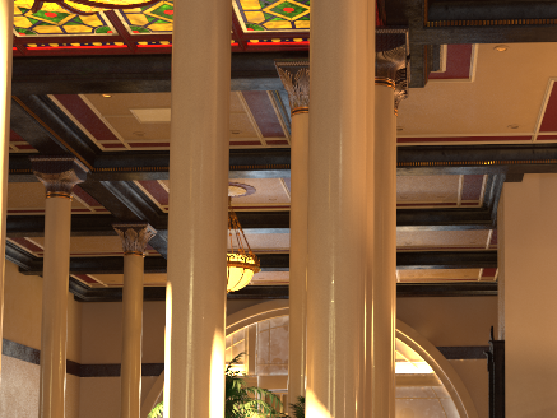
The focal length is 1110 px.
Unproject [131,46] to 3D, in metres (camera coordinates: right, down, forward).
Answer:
(-1.63, -1.77, 13.08)

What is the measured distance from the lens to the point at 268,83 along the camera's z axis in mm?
13384

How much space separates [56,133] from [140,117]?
1.13 m

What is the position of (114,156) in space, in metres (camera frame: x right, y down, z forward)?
(-2.42, -0.74, 17.22)

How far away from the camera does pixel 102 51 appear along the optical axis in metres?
13.3

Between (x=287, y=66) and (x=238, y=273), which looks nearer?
(x=287, y=66)

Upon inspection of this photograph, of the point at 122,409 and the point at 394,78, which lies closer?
the point at 394,78

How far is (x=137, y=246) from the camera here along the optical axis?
66.8 ft

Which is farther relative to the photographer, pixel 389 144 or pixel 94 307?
pixel 94 307

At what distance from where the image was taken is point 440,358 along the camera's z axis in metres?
27.6

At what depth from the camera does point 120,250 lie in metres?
24.3

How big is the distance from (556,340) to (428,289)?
35.9ft

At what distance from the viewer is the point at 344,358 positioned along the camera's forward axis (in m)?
6.28

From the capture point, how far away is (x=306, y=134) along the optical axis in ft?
41.1

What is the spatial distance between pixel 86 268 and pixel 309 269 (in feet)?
62.1

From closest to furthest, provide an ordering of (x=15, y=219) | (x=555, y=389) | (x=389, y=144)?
(x=389, y=144)
(x=555, y=389)
(x=15, y=219)

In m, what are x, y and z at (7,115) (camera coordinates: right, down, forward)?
(-0.77, -0.25, 3.35)

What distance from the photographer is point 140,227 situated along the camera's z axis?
20.3 metres

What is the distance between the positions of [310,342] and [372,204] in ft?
4.59

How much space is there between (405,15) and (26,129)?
603 cm

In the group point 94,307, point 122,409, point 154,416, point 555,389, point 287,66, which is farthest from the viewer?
point 94,307

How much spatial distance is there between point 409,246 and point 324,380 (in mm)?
17368

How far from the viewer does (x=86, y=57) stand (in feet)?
44.2
